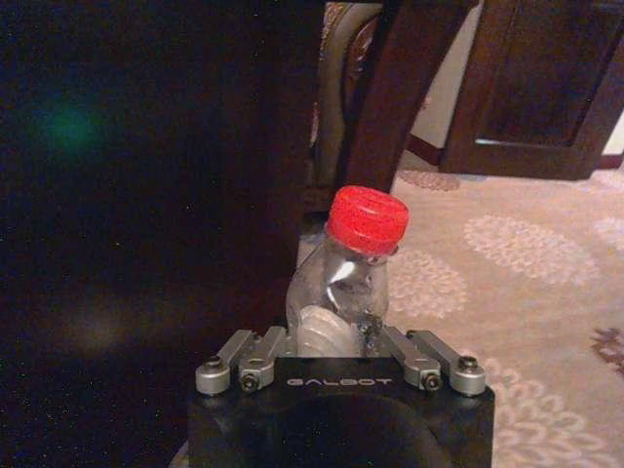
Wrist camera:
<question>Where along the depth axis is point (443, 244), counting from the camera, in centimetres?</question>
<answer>Depth: 129.6 centimetres.</answer>
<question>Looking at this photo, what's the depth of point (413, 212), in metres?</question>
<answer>It's 1.486 metres away.</answer>
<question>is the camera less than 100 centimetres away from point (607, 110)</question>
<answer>No</answer>
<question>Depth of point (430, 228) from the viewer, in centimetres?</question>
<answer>Depth: 137.9 centimetres.</answer>
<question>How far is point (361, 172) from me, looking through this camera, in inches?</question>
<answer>Roughly 17.6 inches from the viewpoint.</answer>
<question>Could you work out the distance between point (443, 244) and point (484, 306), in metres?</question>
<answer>Roughly 0.315 metres.</answer>
